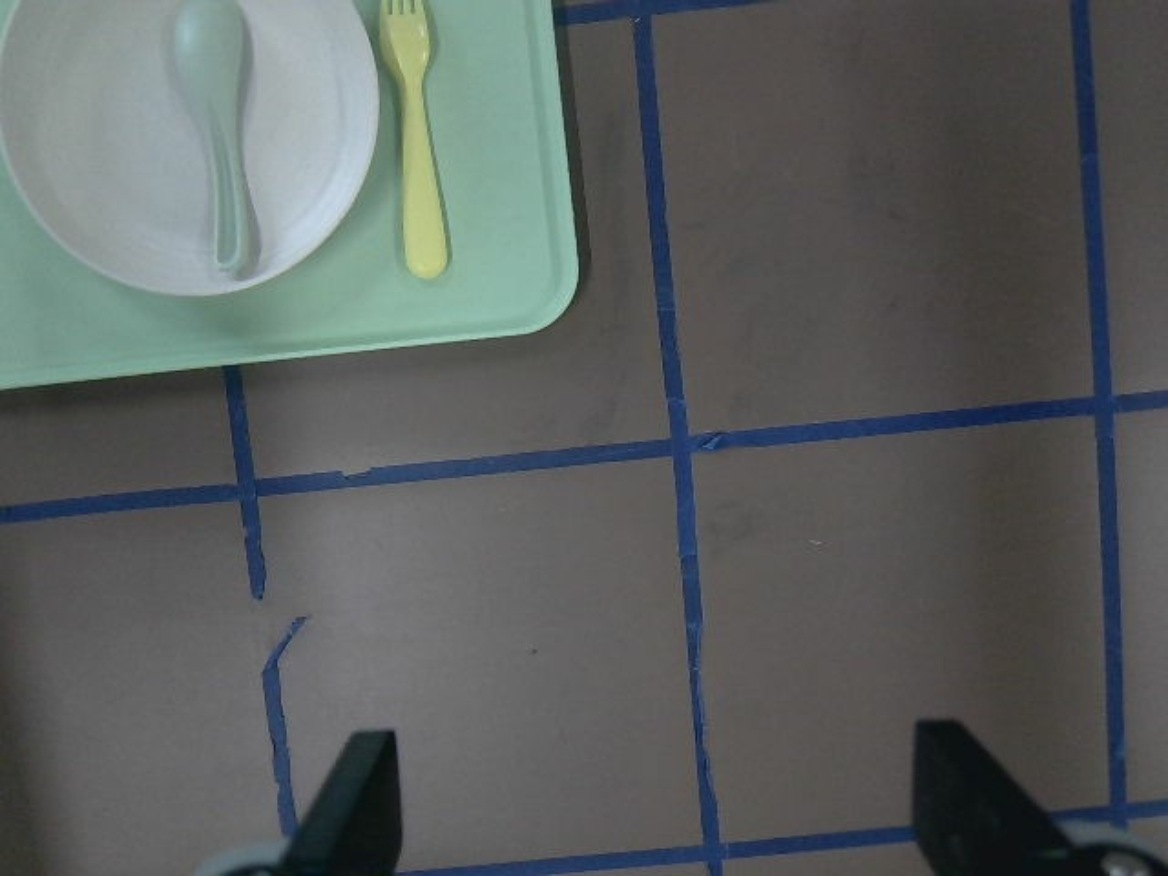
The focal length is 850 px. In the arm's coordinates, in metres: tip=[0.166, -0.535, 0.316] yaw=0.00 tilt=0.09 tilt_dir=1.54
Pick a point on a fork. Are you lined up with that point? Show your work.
Fork: pixel (427, 263)
Going straight down, the gripper lands at: (613, 534)
Gap right in the image ≈ -0.098 m
Gap up in the image ≈ 0.152 m
Image right, in the arm's axes = (cos(yaw), sin(yaw)) = (cos(0.00), sin(0.00)) = (1.000, 0.000)
Image up, in the arm's axes = (-sin(yaw), cos(yaw)) = (0.000, 1.000)
Move = gap right × image right + gap up × image up = -0.098 × (1.000, 0.000) + 0.152 × (0.000, 1.000) = (-0.098, 0.152) m
Target = tip + move = (0.166, -0.535) + (-0.098, 0.152) = (0.068, -0.383) m
Distance to move = √((-0.098)² + 0.152²) = 0.181 m
Lined up (within 0.02 m)? 0.181 ≥ 0.02, so no
